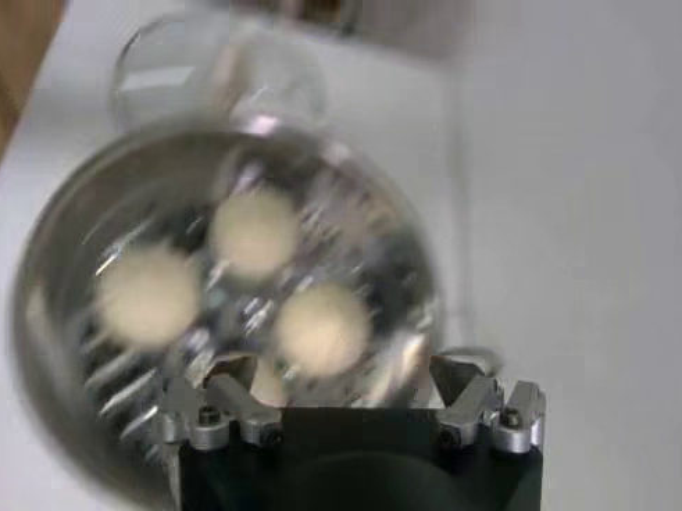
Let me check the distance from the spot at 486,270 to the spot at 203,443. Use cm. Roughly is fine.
~55 centimetres

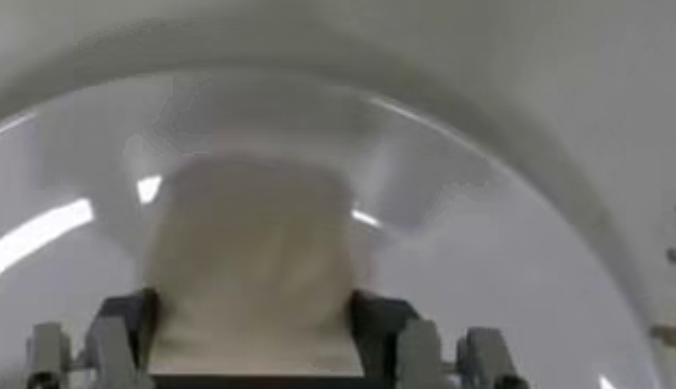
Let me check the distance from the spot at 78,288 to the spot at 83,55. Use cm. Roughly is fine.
~8 centimetres

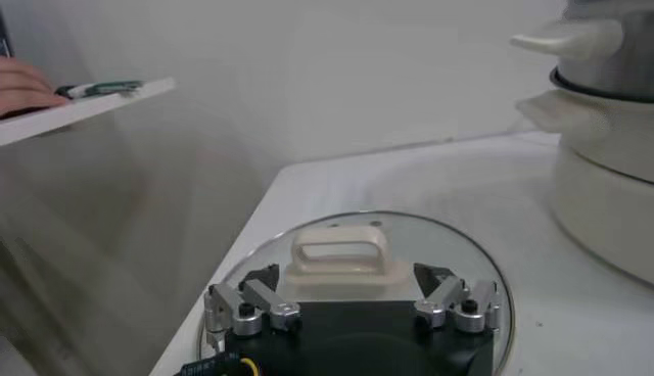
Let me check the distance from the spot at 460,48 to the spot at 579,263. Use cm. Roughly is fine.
~39 centimetres

